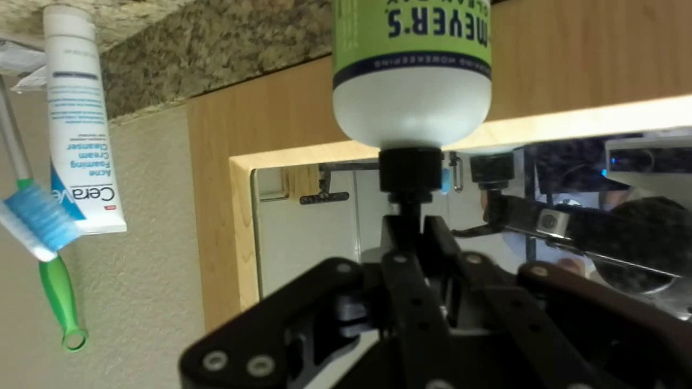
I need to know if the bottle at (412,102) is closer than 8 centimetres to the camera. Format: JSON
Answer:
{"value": false}
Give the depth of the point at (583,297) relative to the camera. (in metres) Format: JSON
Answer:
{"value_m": 0.108}
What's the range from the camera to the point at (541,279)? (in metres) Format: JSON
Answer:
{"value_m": 0.117}
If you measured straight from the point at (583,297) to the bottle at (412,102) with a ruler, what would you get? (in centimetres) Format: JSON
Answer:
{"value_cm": 8.8}
